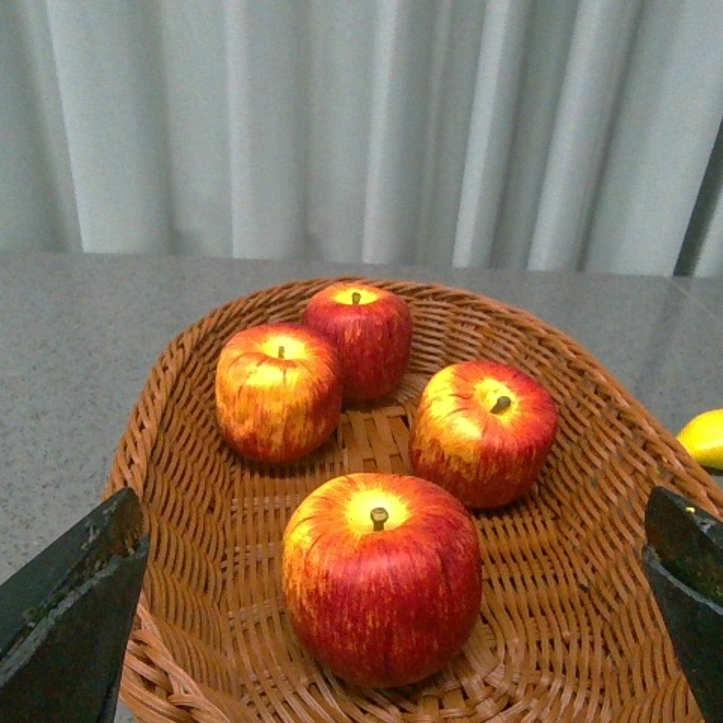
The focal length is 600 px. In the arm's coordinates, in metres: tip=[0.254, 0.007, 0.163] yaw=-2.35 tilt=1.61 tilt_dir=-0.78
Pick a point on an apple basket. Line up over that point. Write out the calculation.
Apple basket: at (568, 643)
Where the gripper would land: below the picture
Offset right in the picture ≈ 0.092 m
Offset up in the picture ≈ 0.079 m
Picture right, in the arm's axes = (cos(yaw), sin(yaw)) = (cos(-2.35), sin(-2.35)) = (-0.703, -0.711)
Picture up, in the arm's axes = (-sin(yaw), cos(yaw)) = (0.711, -0.703)
Move = offset right × picture right + offset up × picture up = 0.092 × (-0.703, -0.711) + 0.079 × (0.711, -0.703) = (-0.009, -0.121) m
Target = tip + move = (0.254, 0.007) + (-0.009, -0.121) = (0.245, -0.114) m
Length of the move = √((-0.009)² + (-0.121)²) = 0.121 m
Lined up before the move (within 0.02 m)? 0.121 ≥ 0.02, so no
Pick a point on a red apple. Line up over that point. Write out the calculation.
Red apple: at (277, 369)
Where the gripper would land: below the picture
Offset right in the picture ≈ -0.030 m
Offset up in the picture ≈ 0.180 m
Picture right, in the arm's axes = (cos(yaw), sin(yaw)) = (cos(-2.35), sin(-2.35)) = (-0.703, -0.711)
Picture up, in the arm's axes = (-sin(yaw), cos(yaw)) = (0.711, -0.703)
Move = offset right × picture right + offset up × picture up = -0.030 × (-0.703, -0.711) + 0.180 × (0.711, -0.703) = (0.149, -0.105) m
Target = tip + move = (0.254, 0.007) + (0.149, -0.105) = (0.403, -0.098) m
Length of the move = √(0.149² + (-0.105)²) = 0.182 m
Lined up before the move (within 0.02 m)? 0.182 ≥ 0.02, so no
